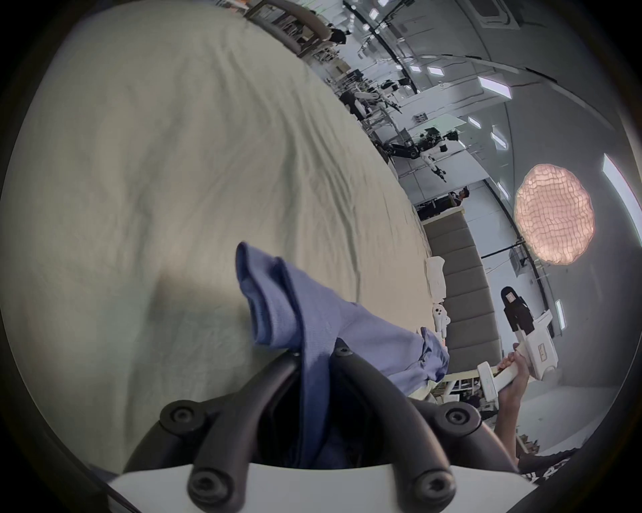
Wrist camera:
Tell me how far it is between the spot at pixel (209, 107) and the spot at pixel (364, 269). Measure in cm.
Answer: Around 32.2 cm.
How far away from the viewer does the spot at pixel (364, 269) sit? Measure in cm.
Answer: 31.2 cm from the camera.
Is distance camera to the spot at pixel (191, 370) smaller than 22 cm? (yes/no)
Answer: Yes.
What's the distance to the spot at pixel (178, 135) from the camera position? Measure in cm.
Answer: Somewhere near 11.5 cm.
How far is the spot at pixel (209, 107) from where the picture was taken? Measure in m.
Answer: The depth is 0.145 m.
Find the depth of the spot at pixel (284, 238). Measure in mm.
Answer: It's roughly 189 mm from the lens.
